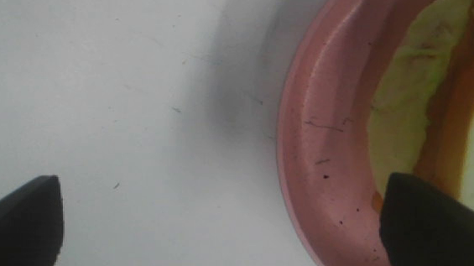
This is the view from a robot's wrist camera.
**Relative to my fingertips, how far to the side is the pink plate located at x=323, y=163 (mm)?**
Right: 57 mm

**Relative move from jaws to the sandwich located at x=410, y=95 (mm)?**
Right: 91 mm, up: 1 mm, forward: 84 mm

